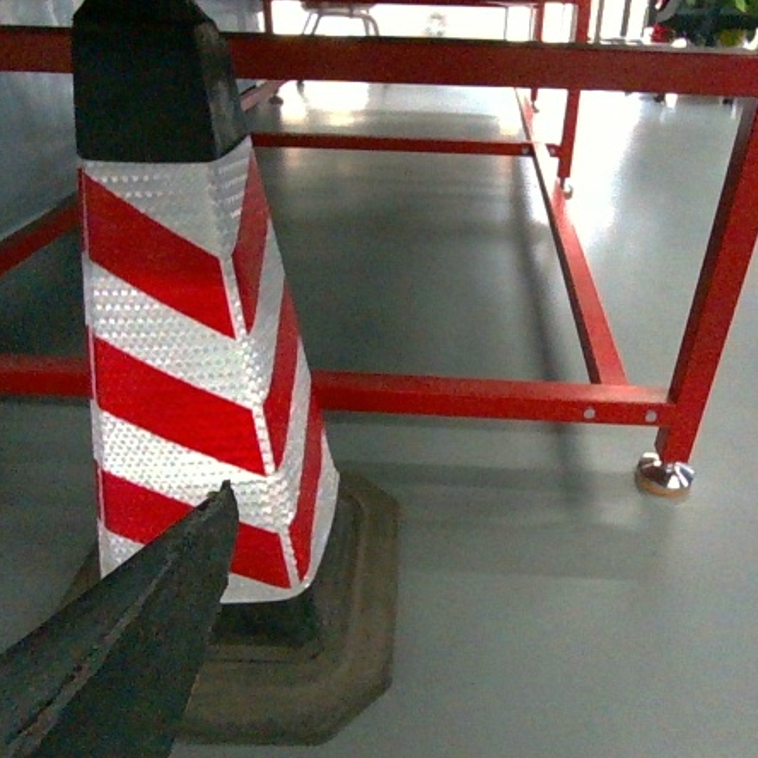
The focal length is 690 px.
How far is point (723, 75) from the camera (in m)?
0.67
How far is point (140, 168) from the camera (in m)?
0.49
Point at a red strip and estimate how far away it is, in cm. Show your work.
Pixel: (134, 246)
Edges: (84, 214), (229, 307)
Span in pixels = √((229 - 84)² + (307 - 214)²) = 172 px
Actual span ≈ 12.2 cm
Depth = focal length · actual span / span in pixels = 690 · 12.2 / 172 = 48.9 cm
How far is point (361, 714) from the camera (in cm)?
67.2
